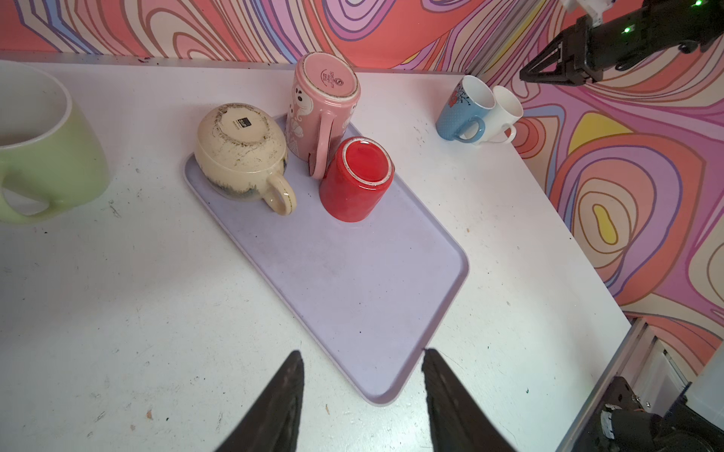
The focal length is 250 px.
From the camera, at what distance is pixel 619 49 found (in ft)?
1.14

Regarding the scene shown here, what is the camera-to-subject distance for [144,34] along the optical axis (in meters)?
0.36

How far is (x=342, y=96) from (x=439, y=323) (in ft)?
1.03

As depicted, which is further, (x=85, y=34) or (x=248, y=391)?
(x=85, y=34)

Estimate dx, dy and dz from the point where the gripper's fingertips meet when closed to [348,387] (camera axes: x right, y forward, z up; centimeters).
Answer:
(-1.8, 20.2, -13.0)

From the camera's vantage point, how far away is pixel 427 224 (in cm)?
44.1

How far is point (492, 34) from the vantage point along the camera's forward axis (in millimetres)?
681

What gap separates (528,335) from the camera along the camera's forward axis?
43.1cm

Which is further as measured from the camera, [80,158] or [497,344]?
[497,344]

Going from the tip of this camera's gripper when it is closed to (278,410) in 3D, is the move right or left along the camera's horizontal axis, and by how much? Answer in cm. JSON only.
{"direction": "left", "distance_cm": 2.2}

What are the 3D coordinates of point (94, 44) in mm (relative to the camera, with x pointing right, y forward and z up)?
(-373, 348, 229)

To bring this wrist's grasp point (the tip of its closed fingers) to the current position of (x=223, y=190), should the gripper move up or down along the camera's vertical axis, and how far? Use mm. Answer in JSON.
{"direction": "up", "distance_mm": 86}

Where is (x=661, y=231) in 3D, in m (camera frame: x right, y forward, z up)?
(0.619, 0.525, -0.018)

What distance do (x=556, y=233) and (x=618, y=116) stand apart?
0.26 meters

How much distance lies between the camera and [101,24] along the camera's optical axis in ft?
1.10

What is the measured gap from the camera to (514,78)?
692mm

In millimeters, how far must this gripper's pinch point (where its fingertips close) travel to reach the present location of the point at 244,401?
234

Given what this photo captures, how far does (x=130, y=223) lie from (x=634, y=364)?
869 millimetres

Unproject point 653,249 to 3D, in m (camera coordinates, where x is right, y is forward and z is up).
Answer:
(0.619, 0.540, -0.055)

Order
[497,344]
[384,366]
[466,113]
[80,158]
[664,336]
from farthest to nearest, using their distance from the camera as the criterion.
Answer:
[664,336], [466,113], [497,344], [384,366], [80,158]

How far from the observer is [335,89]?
1.039ft

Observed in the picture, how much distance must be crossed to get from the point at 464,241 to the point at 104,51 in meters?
0.62

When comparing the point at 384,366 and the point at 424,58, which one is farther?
the point at 424,58

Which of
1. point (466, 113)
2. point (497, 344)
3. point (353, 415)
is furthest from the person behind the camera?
point (466, 113)

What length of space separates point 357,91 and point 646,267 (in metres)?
0.72

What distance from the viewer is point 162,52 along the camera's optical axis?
0.39 m

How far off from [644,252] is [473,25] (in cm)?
62.7
